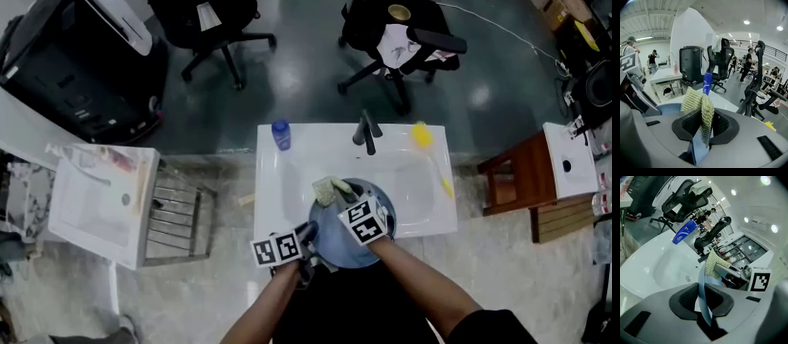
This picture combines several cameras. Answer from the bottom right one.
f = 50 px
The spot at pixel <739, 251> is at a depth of 4.230m.
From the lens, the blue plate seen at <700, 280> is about 0.109m away.
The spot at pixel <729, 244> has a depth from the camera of 5.351m.
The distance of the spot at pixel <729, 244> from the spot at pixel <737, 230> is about 2.153m.
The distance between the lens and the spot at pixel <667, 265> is 0.263m.
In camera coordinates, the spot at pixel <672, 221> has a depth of 0.641m.
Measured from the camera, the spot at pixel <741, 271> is 0.162m away.
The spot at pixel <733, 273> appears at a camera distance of 0.144m.
